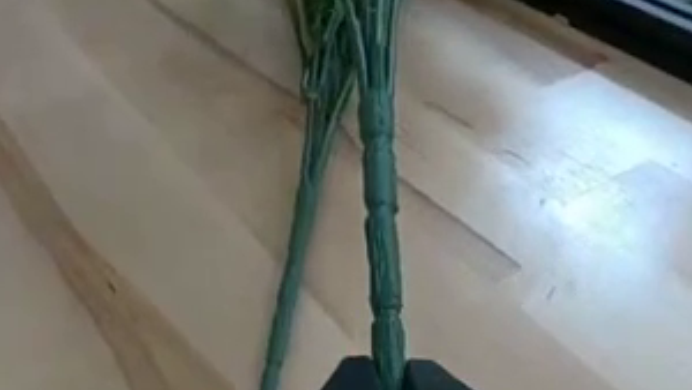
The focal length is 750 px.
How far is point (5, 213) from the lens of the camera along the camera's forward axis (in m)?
0.238

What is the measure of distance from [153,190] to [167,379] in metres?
0.080

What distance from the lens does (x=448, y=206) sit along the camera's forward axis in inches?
9.37

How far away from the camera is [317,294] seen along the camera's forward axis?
0.208 meters

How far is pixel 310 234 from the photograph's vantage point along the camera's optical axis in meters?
0.228

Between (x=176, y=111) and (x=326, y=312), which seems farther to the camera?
(x=176, y=111)

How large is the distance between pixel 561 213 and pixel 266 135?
105mm

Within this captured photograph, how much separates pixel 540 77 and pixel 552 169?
61 millimetres

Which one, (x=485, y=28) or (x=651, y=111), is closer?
(x=651, y=111)

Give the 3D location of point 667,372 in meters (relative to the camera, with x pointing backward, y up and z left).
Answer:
(-0.185, -0.045, -0.081)

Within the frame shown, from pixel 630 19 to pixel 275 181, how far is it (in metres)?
0.164

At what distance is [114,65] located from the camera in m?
0.313

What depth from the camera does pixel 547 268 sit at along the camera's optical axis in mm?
215

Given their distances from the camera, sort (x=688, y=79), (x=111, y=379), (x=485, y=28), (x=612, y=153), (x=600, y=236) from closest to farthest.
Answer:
(x=111, y=379) → (x=600, y=236) → (x=612, y=153) → (x=688, y=79) → (x=485, y=28)

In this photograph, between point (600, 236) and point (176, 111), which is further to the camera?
point (176, 111)

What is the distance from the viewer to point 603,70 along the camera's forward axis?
0.997 ft

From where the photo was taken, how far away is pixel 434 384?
9.3cm

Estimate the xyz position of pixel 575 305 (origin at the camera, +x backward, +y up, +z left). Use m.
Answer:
(-0.203, -0.030, -0.062)

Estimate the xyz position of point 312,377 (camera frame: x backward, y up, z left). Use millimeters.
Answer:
(-185, -46, 8)

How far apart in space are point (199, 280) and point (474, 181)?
0.095 m

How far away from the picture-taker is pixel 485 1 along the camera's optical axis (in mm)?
355

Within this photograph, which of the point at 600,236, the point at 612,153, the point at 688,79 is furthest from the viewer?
the point at 688,79

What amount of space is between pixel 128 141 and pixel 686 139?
19.6 centimetres
